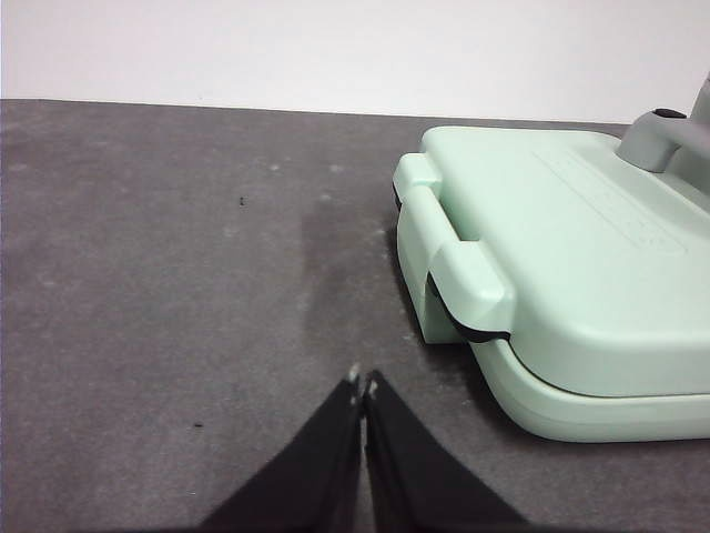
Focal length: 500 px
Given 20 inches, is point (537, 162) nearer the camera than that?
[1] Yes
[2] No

[1]

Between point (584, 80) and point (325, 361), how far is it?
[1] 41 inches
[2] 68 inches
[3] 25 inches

[3]

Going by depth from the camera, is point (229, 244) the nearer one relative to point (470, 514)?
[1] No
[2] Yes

[1]

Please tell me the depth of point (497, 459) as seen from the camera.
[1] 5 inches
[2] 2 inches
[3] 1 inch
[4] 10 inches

[4]

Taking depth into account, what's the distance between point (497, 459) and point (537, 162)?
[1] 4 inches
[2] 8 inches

[2]

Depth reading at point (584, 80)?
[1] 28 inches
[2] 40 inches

[1]

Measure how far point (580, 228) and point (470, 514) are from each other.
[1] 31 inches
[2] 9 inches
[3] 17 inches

[2]

